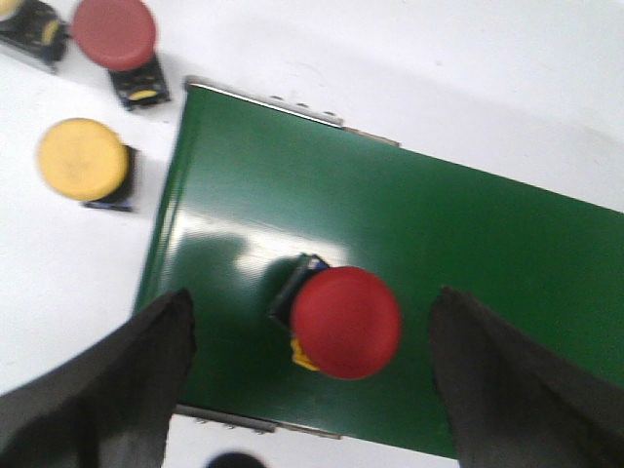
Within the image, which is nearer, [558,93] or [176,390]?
[176,390]

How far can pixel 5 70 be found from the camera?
28.6cm

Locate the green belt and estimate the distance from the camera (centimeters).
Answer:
(459, 234), 25.4 centimeters

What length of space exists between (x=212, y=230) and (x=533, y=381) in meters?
0.18

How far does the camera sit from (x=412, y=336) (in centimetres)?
24.5

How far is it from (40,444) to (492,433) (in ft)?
0.24

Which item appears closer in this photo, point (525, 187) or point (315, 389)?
point (315, 389)

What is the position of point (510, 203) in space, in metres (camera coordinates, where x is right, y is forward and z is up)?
(0.107, 0.260, 0.005)

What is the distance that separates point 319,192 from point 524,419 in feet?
0.56

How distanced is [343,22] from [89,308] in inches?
9.52

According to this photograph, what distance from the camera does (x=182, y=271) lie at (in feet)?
0.75

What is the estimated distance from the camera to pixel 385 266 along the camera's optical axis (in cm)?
24.6

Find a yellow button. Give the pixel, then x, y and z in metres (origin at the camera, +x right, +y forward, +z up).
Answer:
(82, 160), at (-0.105, 0.220, 0.024)

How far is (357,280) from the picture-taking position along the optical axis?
0.546 ft

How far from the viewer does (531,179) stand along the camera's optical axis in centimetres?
34.1

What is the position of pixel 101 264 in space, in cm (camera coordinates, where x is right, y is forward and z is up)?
(-12.5, 28.5, -3.1)

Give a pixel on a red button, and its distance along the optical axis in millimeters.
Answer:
[346,322], 163 millimeters

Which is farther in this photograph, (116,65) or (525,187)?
(525,187)

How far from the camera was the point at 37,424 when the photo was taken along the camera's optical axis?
0.201ft

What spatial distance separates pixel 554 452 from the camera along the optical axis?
70 mm
